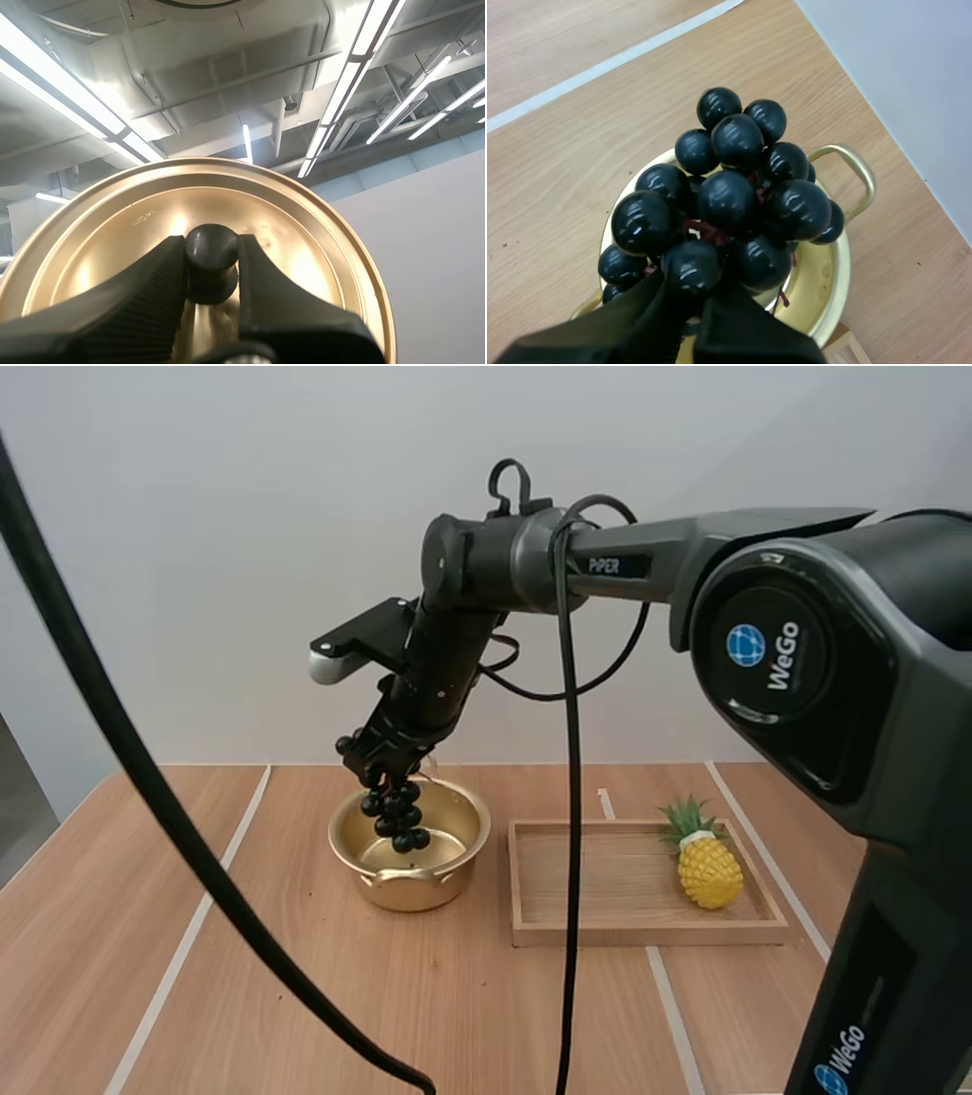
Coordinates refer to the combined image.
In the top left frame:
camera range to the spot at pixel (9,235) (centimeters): 338.1
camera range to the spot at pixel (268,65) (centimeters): 186.4
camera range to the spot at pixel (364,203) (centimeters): 51.4
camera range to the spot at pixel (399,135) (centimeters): 464.5
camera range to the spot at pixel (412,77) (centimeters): 345.8
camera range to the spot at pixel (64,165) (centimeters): 225.5
